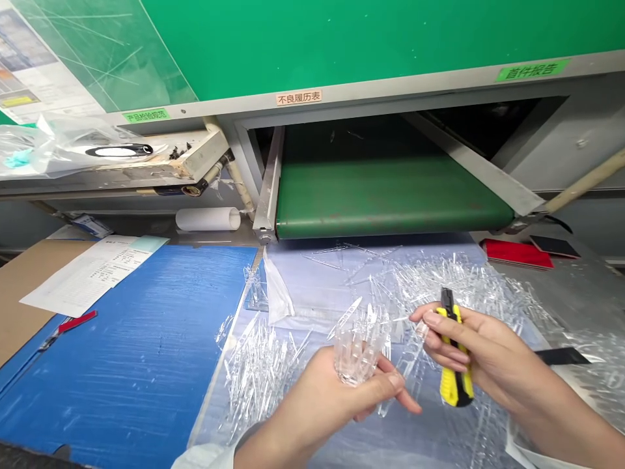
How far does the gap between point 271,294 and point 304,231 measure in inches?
7.46

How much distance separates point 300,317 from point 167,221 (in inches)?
23.57

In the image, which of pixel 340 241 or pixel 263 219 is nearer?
pixel 263 219

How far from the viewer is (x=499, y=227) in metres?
0.437

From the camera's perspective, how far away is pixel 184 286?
449mm

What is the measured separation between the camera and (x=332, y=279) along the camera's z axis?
0.451 metres

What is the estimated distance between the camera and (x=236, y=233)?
0.574 metres

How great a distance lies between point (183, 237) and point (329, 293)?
46.2cm

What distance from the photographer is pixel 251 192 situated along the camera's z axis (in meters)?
0.532

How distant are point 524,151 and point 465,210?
21.7 cm

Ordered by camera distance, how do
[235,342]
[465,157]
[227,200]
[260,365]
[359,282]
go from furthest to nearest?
[227,200], [465,157], [359,282], [235,342], [260,365]

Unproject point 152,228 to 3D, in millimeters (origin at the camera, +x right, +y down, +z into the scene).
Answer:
(-550, -28, 635)

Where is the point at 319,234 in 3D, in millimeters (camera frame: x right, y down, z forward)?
(11, 1, 412)

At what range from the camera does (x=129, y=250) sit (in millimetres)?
544

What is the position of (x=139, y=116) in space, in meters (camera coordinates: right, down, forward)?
(-0.309, -0.280, 0.329)

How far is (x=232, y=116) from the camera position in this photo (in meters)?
0.402

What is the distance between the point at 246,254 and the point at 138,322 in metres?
0.300

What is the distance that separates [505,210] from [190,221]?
0.708 meters

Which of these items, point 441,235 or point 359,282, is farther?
point 441,235

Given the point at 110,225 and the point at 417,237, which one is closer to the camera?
the point at 417,237

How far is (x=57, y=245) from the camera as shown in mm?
571

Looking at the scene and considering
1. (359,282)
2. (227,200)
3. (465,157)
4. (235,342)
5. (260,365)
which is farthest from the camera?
(227,200)

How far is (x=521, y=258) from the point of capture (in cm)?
50.1
